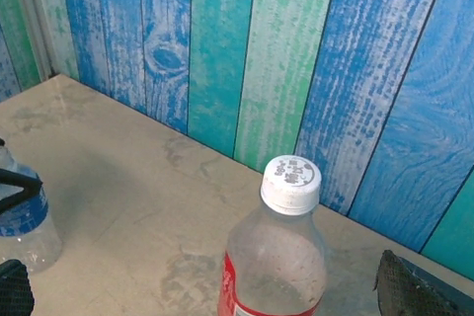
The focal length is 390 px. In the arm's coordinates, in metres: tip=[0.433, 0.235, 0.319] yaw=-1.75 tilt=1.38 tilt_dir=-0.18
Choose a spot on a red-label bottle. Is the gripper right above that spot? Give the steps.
Red-label bottle: at (271, 292)
Going straight down, the gripper lands: below the picture
Gap right in the picture ~ 0.044 m
Gap up in the picture ~ 0.073 m
Picture right, in the arm's axes = (cos(yaw), sin(yaw)) = (cos(-1.75), sin(-1.75)) = (-0.178, -0.984)
Picture up, in the arm's axes = (-sin(yaw), cos(yaw)) = (0.984, -0.178)
Move = gap right * picture right + gap up * picture up = 0.044 * (-0.178, -0.984) + 0.073 * (0.984, -0.178) = (0.064, -0.056) m
Goal = tip + move = (0.433, 0.235) + (0.064, -0.056) = (0.497, 0.179) m
Length of the move = sqrt(0.064**2 + (-0.056)**2) = 0.085 m
Lined up (within 0.02 m)? 0.085 >= 0.02, so no
